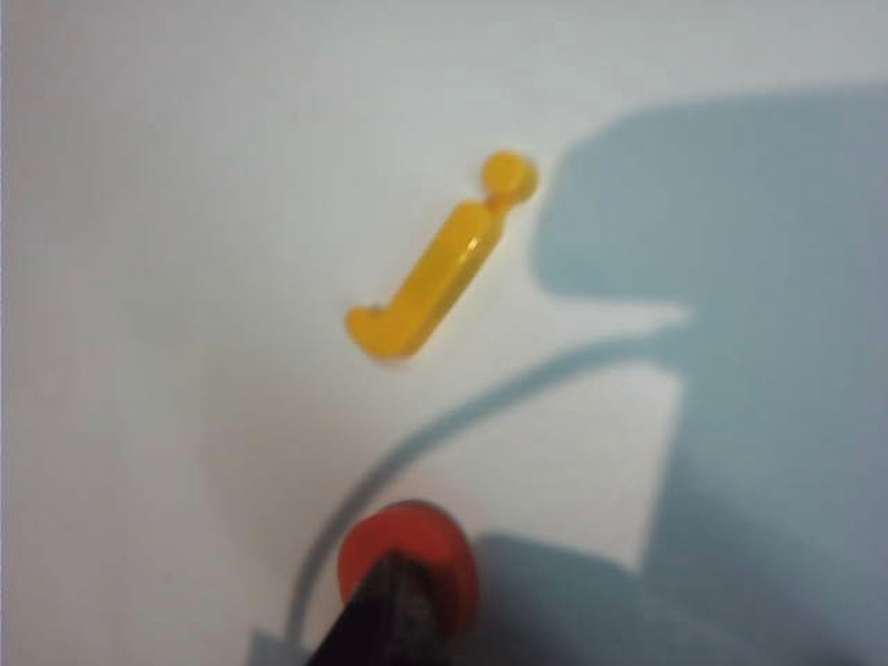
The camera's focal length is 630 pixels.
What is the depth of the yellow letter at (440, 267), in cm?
10.2
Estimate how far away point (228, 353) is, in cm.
12.7
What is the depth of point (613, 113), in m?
0.091
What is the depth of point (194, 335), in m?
0.132
